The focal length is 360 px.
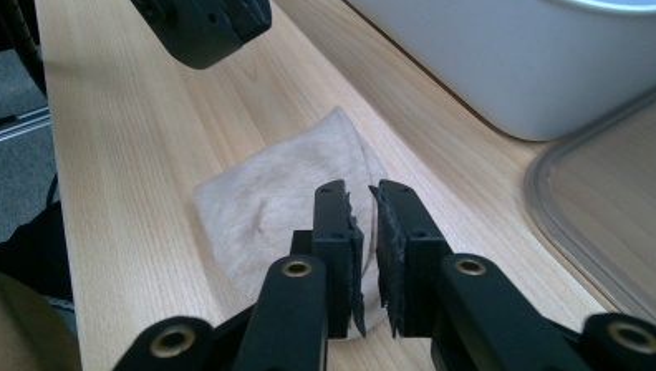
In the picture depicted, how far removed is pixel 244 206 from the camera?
0.520ft

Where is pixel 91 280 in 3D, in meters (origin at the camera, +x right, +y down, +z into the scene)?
(-0.108, 0.044, 0.164)

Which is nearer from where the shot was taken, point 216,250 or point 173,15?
point 173,15

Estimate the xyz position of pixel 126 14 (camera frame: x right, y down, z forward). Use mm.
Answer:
(-162, -138, 289)

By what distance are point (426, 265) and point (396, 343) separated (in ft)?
0.291

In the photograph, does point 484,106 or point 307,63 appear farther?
point 307,63

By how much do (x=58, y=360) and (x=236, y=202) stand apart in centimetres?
12.8

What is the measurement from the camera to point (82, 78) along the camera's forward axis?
0.808 feet

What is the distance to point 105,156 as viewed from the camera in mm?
206

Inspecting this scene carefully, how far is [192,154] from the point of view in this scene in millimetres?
203

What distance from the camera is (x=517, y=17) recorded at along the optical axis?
147mm

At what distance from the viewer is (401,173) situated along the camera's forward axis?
7.40 inches

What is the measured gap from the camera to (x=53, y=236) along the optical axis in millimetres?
261

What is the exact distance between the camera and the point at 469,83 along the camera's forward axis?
0.195 m

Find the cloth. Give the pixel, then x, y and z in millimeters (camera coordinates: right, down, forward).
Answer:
[287,211], at (-17, 11, 149)

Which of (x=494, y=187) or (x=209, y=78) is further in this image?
(x=209, y=78)

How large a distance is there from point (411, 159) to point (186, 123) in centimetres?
13.4

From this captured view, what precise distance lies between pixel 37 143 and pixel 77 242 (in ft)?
3.774
